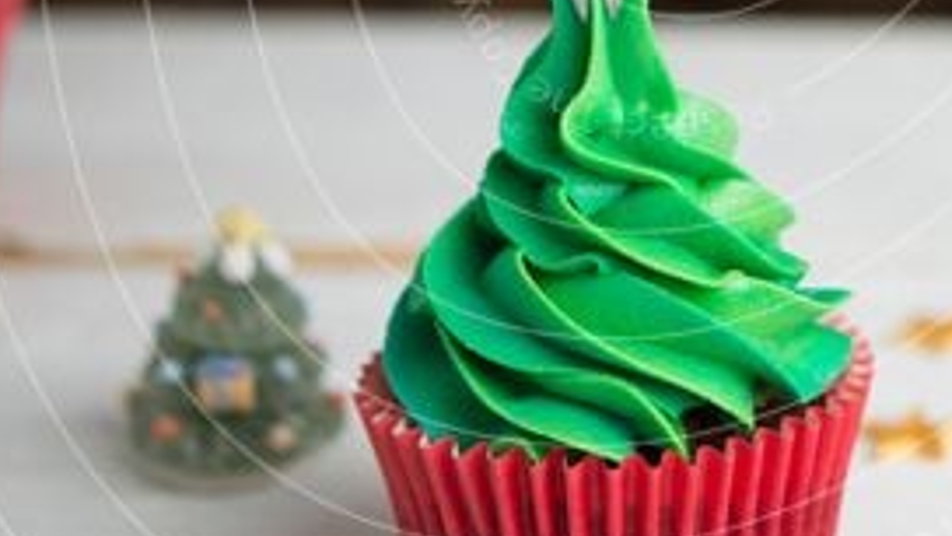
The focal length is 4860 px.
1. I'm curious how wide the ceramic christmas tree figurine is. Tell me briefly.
Just about 1.1 inches.
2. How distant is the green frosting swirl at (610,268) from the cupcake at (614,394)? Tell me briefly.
Straight line: 0.7 inches.
